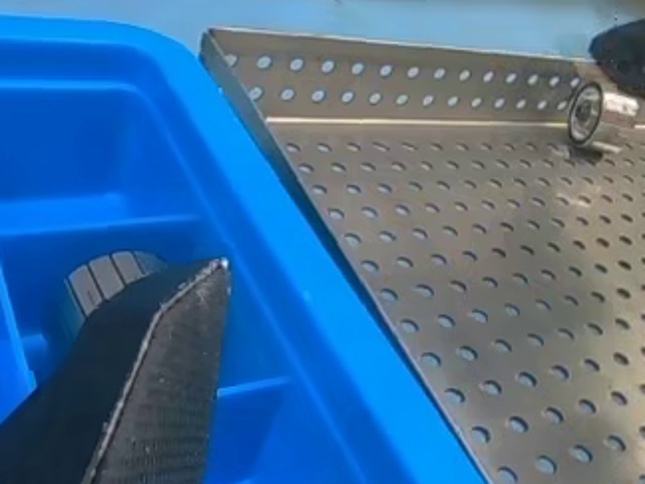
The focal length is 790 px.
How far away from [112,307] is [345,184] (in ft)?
0.768

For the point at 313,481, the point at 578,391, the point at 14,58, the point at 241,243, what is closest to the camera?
the point at 313,481

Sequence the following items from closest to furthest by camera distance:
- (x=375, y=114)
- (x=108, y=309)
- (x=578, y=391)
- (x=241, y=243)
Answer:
1. (x=108, y=309)
2. (x=241, y=243)
3. (x=578, y=391)
4. (x=375, y=114)

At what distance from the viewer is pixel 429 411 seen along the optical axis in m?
0.148

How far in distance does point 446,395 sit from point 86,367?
178 millimetres

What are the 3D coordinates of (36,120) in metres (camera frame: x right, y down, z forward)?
(-0.079, -0.034, 0.218)

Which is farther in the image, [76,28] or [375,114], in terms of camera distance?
[375,114]

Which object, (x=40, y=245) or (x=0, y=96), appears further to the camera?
(x=0, y=96)

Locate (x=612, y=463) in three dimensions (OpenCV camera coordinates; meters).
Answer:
(0.088, 0.067, 0.232)

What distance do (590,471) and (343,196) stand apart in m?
0.138

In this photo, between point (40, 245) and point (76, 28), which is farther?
point (76, 28)

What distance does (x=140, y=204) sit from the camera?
230 mm

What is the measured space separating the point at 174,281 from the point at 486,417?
0.163m

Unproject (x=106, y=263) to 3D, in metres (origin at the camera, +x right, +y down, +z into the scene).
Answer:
(-0.051, 0.005, 0.188)

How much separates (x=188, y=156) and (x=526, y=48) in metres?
0.342

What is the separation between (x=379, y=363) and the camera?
0.155 meters

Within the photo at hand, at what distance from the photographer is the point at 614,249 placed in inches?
13.00

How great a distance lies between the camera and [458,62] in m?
0.358

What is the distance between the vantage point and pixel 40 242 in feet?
0.602

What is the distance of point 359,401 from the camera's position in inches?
5.81

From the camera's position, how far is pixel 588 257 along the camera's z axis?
0.321 metres

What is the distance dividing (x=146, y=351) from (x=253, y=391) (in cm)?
8.9

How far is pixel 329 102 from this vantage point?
0.344 metres
